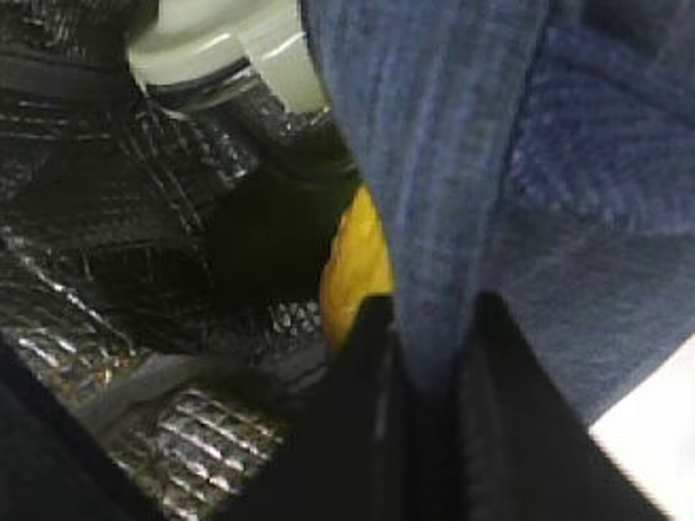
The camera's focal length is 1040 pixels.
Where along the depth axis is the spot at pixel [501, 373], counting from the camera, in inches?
I'd say 3.8 inches.

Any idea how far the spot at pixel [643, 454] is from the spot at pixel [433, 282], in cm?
Around 18.7 centimetres, point to point.

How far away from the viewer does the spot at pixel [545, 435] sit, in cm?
It's about 8.7 centimetres away.

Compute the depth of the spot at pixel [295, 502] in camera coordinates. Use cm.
7.9 centimetres or so.

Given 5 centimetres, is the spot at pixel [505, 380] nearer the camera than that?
No.

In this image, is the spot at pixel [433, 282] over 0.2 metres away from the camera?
No.

